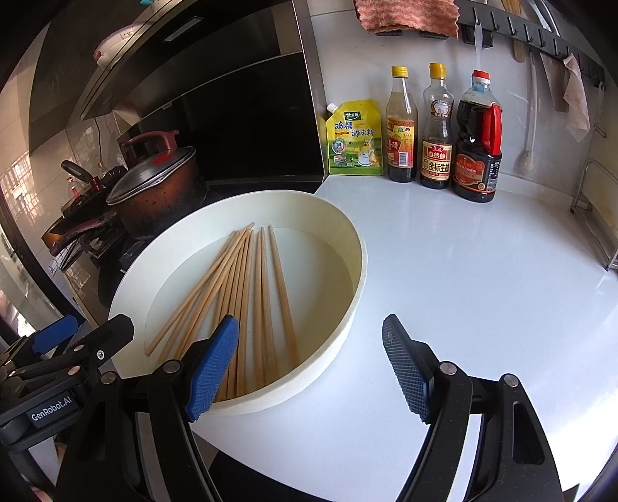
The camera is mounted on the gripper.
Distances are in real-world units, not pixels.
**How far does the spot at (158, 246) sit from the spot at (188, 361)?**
about 11.0 inches

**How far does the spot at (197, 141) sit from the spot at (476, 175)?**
about 27.1 inches

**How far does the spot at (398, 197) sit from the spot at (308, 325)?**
about 12.4 inches

